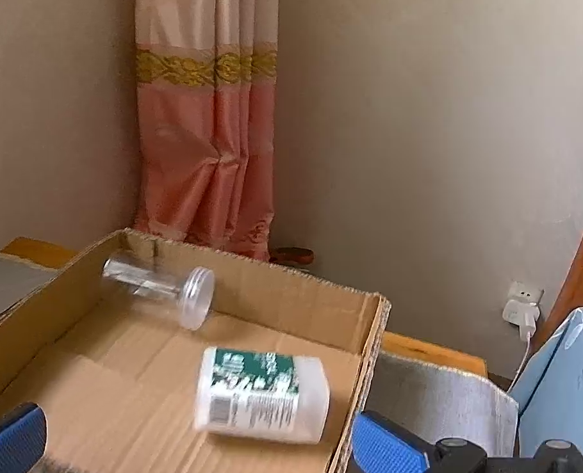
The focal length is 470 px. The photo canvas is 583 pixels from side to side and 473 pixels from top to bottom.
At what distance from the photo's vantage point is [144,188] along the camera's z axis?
0.901 m

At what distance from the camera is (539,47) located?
2.803ft

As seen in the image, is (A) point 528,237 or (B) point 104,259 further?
(A) point 528,237

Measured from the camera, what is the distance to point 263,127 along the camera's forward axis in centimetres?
85.9

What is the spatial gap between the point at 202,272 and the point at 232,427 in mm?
151

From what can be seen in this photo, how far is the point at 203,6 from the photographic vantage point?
0.655 m

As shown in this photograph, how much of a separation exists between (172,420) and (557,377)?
2.599ft

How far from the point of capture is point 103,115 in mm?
747

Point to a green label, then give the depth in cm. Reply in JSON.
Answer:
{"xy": [259, 396], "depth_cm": 28.1}

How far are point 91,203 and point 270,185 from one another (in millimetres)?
342

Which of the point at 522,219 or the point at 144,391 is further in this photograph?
the point at 522,219

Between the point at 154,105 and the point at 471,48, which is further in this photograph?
the point at 471,48

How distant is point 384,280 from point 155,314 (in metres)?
0.823

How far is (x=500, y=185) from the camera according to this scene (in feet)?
3.263

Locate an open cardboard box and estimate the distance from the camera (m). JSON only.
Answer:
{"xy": [282, 290], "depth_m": 0.409}

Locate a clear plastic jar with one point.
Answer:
(160,287)

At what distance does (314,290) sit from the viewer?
1.311 ft

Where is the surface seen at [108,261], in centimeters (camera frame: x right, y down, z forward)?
(-15.9, 2.0, 39.7)

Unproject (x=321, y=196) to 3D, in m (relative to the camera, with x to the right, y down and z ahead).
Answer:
(0.072, -0.093, 1.118)

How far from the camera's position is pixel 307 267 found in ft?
3.886
